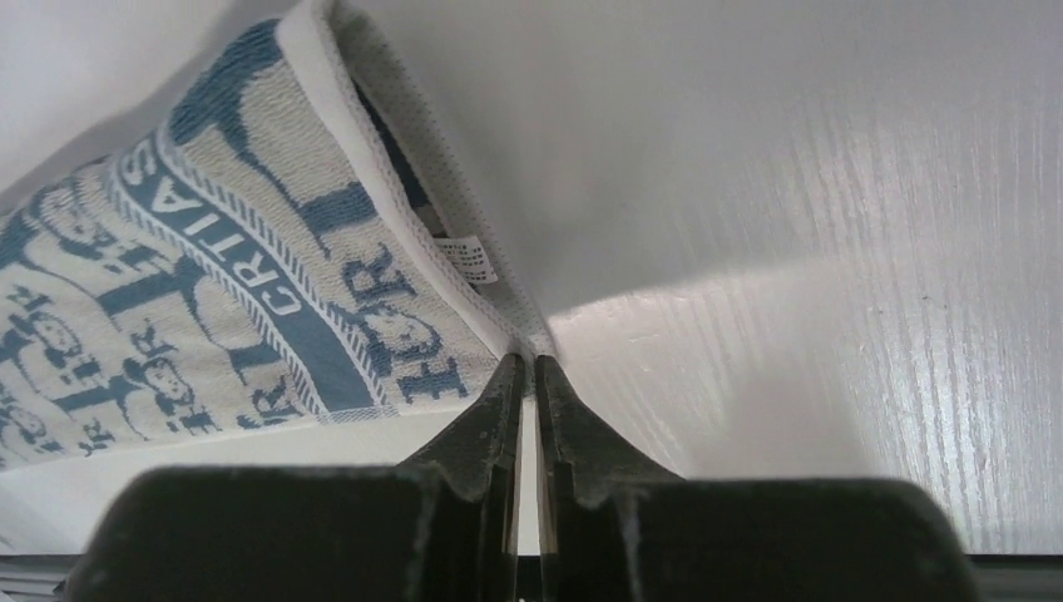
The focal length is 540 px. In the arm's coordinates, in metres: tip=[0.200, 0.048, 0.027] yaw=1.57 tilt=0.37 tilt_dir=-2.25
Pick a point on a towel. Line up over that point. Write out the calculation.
Towel: pixel (237, 295)
Spot straight below the gripper: (551, 313)
Gap right in the picture ≈ -0.110 m
Gap up in the picture ≈ -0.009 m (measured parallel to the ground, though from here the point appears above the landing spot)
Picture right, in the arm's axes = (cos(yaw), sin(yaw)) = (cos(1.57), sin(1.57)) = (0.001, 1.000)
Picture up, in the arm's axes = (-sin(yaw), cos(yaw)) = (-1.000, 0.001)
Move = gap right · picture right + gap up · picture up = -0.110 · (0.001, 1.000) + (-0.009) · (-1.000, 0.001) = (0.009, -0.110) m
New position = tip + move = (0.200, 0.048) + (0.009, -0.110) = (0.209, -0.062) m
Distance to move = √(0.009² + (-0.110)²) = 0.110 m
Already lined up (within 0.02 m)? 0.110 ≥ 0.02, so no
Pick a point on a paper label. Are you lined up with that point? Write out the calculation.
Paper label: pixel (463, 250)
Spot straight below the gripper: (551, 313)
Gap right in the picture ≈ -0.025 m
Gap up in the picture ≈ 0.022 m
Picture right, in the arm's axes = (cos(yaw), sin(yaw)) = (cos(1.57), sin(1.57)) = (0.001, 1.000)
Picture up, in the arm's axes = (-sin(yaw), cos(yaw)) = (-1.000, 0.001)
Move = gap right · picture right + gap up · picture up = -0.025 · (0.001, 1.000) + 0.022 · (-1.000, 0.001) = (-0.022, -0.025) m
New position = tip + move = (0.200, 0.048) + (-0.022, -0.025) = (0.178, 0.023) m
Distance to move = √((-0.022)² + (-0.025)²) = 0.033 m
Lined up (within 0.02 m)? 0.033 ≥ 0.02, so no
